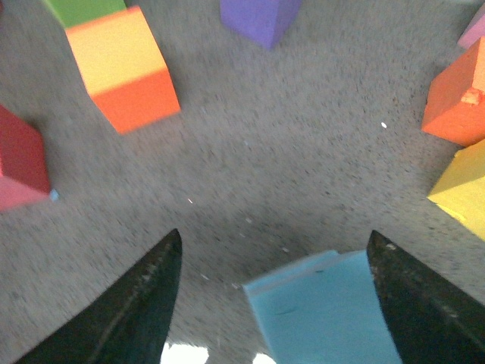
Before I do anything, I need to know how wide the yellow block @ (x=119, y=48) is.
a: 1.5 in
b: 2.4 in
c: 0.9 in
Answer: b
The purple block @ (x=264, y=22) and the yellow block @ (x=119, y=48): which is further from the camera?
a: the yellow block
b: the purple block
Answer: b
